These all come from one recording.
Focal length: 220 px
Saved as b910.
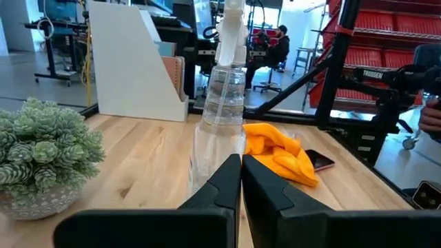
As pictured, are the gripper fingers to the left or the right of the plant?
Right
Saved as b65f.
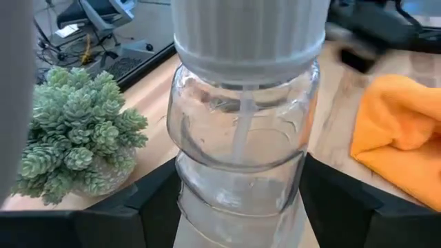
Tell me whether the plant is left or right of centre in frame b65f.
Left
